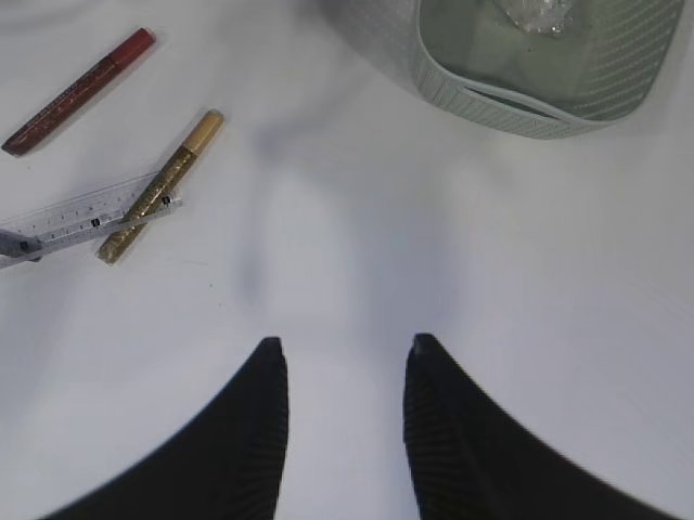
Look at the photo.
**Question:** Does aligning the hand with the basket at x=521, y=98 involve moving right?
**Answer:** Yes

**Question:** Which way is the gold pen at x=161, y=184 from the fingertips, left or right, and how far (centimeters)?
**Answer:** 12.4cm left

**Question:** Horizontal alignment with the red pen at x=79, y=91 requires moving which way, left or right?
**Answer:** Left

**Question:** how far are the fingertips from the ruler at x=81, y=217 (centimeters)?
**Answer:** Roughly 32.5cm

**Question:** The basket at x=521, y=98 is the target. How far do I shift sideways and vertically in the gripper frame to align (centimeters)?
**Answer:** 10.5cm right; 2.1cm up

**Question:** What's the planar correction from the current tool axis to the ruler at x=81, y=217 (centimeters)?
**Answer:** 18.2cm left; 7.0cm down

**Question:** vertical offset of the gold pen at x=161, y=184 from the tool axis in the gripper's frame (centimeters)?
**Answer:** 4.7cm down

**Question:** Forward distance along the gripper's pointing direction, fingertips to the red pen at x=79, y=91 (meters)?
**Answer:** Roughly 0.298m

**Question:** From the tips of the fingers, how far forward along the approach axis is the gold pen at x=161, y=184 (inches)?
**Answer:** Roughly 10.4in

